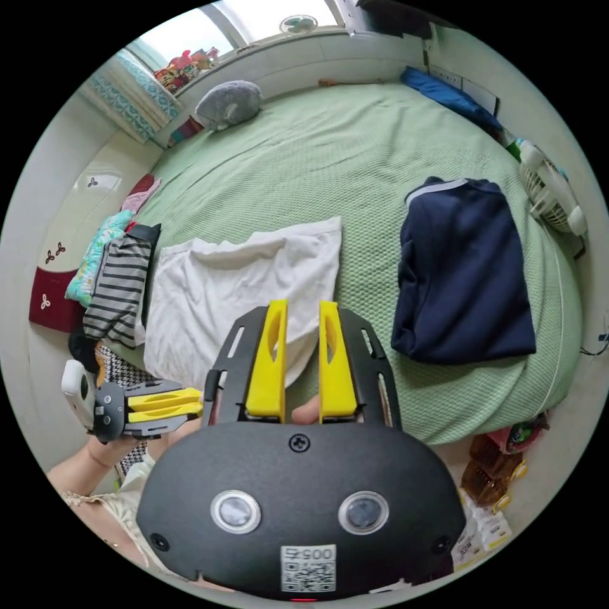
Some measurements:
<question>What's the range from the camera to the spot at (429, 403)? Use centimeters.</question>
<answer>Estimated at 21.6 cm.</answer>
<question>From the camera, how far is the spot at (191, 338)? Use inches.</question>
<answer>Maybe 14.3 in.</answer>
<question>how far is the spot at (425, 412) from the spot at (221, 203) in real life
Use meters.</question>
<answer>Around 0.702 m, point to point.</answer>
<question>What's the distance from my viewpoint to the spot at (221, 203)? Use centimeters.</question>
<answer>44.8 cm.</answer>
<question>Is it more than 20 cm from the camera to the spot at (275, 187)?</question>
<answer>yes</answer>
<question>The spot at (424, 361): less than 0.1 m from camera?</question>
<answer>no</answer>
